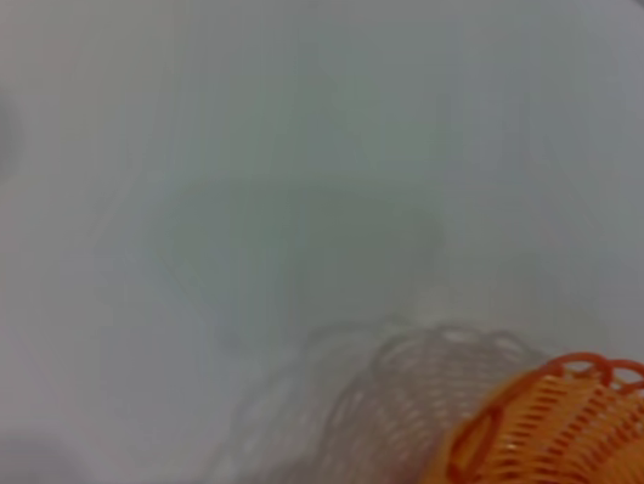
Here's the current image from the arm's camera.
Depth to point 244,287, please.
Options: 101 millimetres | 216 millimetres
216 millimetres
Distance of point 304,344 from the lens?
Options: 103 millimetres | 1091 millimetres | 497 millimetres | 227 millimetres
227 millimetres
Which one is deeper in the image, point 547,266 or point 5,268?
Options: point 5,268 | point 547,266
point 547,266
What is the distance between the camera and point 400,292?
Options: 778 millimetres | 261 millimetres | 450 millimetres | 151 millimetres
261 millimetres
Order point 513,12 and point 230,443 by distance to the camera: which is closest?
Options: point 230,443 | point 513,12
point 230,443
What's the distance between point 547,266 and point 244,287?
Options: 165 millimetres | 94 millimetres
165 millimetres
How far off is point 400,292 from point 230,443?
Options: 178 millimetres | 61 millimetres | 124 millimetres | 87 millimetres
87 millimetres
